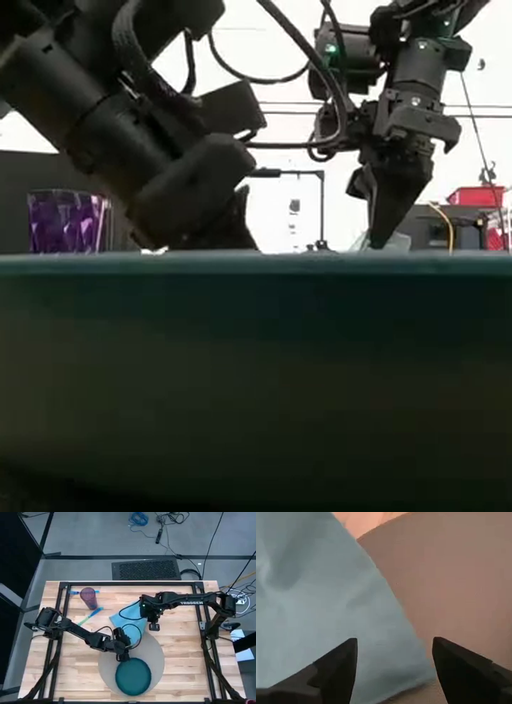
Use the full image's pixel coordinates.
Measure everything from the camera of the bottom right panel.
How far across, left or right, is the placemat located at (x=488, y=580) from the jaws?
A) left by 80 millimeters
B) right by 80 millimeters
B) right by 80 millimeters
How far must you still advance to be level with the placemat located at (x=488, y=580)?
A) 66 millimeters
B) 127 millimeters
A) 66 millimeters
